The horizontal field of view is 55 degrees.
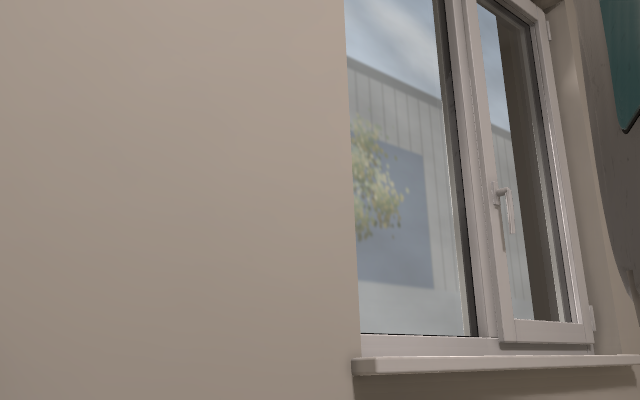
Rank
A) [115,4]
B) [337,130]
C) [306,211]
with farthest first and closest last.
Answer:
1. [337,130]
2. [306,211]
3. [115,4]

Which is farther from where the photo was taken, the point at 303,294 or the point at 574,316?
the point at 574,316

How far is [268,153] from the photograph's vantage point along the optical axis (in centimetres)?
105.3

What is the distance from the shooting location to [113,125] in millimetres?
859

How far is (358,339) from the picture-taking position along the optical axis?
1106 mm

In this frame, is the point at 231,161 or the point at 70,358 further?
the point at 231,161

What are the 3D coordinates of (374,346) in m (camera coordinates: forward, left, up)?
(1.256, -0.112, -0.300)

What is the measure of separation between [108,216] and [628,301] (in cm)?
181.5

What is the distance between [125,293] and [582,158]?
1.76 meters

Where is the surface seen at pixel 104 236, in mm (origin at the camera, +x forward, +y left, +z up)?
(814, 286, -48)

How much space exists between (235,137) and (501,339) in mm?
949

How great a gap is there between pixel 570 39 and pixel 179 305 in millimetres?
1886

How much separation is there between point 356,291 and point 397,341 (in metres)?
0.24

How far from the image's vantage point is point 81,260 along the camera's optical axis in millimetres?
785

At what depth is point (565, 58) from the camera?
2.21m

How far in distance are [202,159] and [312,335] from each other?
1.134ft

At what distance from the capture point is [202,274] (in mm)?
907

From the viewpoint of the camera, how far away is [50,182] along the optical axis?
0.78 m

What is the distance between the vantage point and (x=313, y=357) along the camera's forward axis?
1.02m

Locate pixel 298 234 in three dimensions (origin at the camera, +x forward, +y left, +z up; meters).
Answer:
(1.060, 0.037, -0.060)

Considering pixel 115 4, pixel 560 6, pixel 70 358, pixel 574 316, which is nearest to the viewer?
pixel 70 358

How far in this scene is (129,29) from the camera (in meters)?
0.91

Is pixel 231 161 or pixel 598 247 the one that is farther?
pixel 598 247
